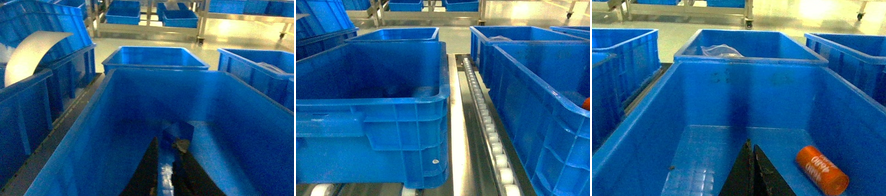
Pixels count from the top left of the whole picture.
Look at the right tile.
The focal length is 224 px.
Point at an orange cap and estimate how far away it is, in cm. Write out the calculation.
Pixel: (823, 170)
Endpoints: (813, 181), (830, 161)
Span in the image = √((830 - 813)² + (181 - 161)²) = 26 px
Actual span ≈ 4.3 cm
Distance = focal length · actual span / span in the image = 224 · 4.3 / 26 = 37.0 cm
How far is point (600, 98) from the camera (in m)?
0.455
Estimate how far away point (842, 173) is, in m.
0.338
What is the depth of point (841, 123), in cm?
37.5
